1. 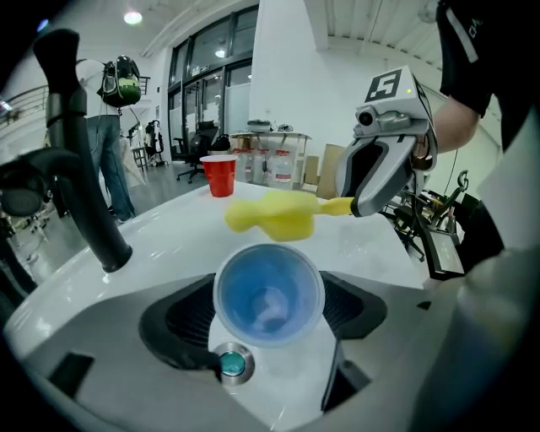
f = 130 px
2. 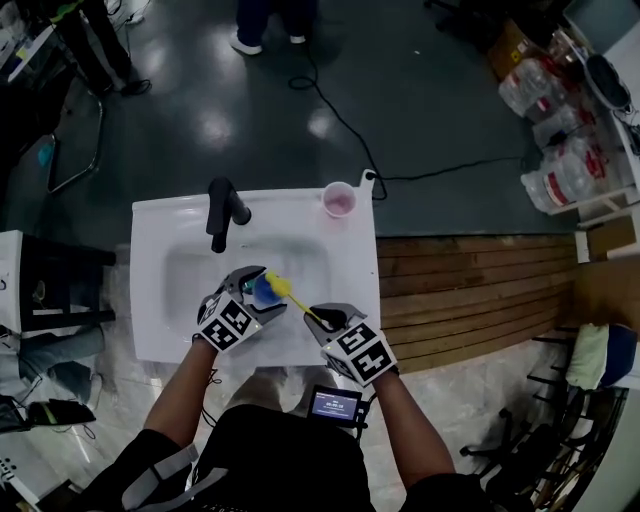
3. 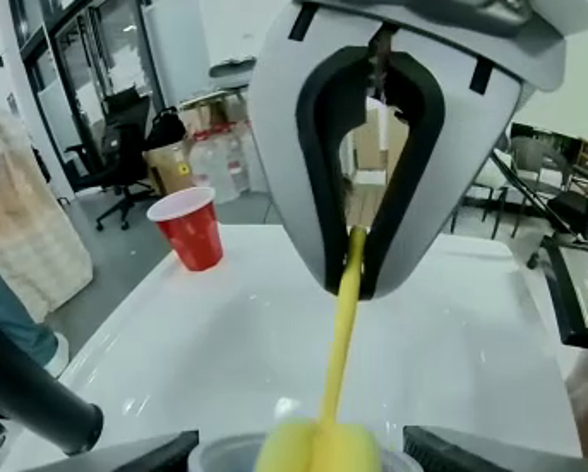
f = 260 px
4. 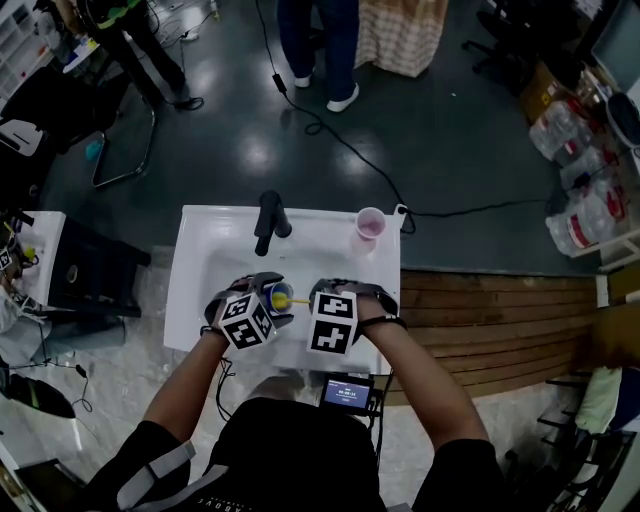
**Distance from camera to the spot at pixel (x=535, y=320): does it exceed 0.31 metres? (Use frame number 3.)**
No.

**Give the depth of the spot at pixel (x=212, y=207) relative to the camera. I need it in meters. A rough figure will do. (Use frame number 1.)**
Roughly 0.2 metres.

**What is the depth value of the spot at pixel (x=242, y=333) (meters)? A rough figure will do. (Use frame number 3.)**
Roughly 0.2 metres.

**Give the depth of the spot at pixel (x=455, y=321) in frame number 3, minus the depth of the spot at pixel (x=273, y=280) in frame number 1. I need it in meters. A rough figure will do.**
0.1 metres.

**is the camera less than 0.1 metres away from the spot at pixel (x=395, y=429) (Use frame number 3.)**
No.

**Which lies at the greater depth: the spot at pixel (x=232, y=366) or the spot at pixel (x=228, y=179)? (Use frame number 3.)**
The spot at pixel (x=228, y=179).

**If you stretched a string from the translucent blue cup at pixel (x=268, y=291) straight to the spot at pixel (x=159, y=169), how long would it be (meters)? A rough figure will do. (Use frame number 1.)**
Roughly 4.1 metres.

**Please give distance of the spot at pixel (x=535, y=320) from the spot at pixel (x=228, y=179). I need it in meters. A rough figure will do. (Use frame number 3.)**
Roughly 2.0 metres.

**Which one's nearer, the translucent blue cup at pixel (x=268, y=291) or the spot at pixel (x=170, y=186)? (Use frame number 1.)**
The translucent blue cup at pixel (x=268, y=291).

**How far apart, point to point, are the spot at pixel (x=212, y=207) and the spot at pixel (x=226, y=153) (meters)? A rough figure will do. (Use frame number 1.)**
Roughly 2.0 metres.

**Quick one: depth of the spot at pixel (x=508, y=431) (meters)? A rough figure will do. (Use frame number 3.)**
Roughly 0.1 metres.

